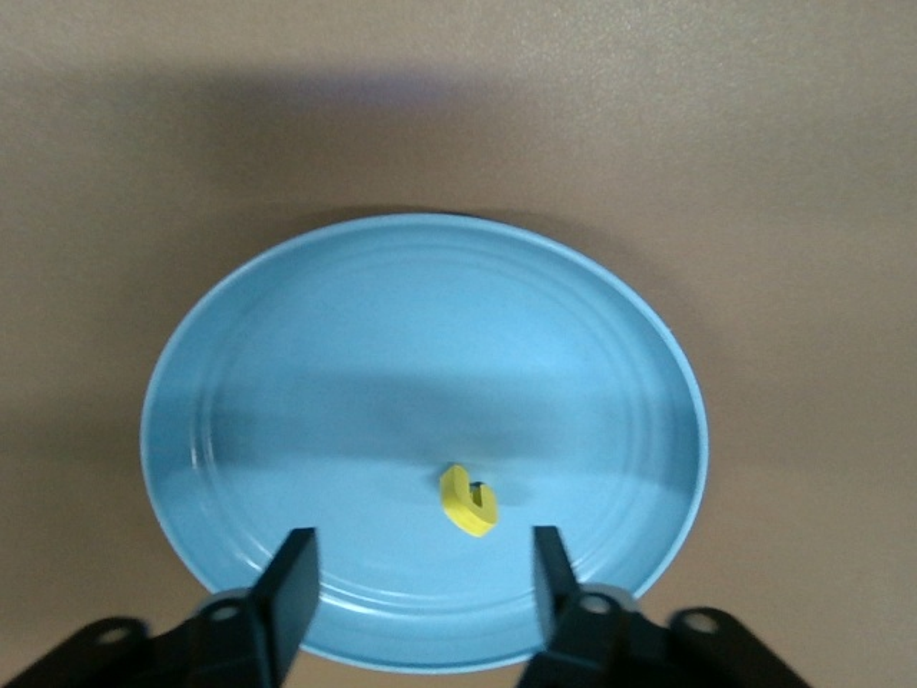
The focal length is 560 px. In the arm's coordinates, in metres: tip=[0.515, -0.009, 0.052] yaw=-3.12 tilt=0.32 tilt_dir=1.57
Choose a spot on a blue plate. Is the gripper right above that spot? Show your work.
Blue plate: pixel (380, 351)
Going straight down, the gripper lands at: (432, 445)
Error right in the picture ≈ -0.017 m
Error up in the picture ≈ 0.039 m
Picture right, in the arm's axes = (cos(yaw), sin(yaw)) = (cos(-3.12), sin(-3.12)) = (-1.000, -0.022)
Picture up, in the arm's axes = (-sin(yaw), cos(yaw)) = (0.022, -1.000)
Move = error right * picture right + error up * picture up = -0.017 * (-1.000, -0.022) + 0.039 * (0.022, -1.000) = (0.018, -0.039) m
Target = tip + move = (0.515, -0.009) + (0.018, -0.039) = (0.533, -0.048) m
Distance to move = sqrt(0.018^2 + (-0.039)^2) = 0.043 m
Lined up (within 0.02 m)? 0.043 >= 0.02, so no
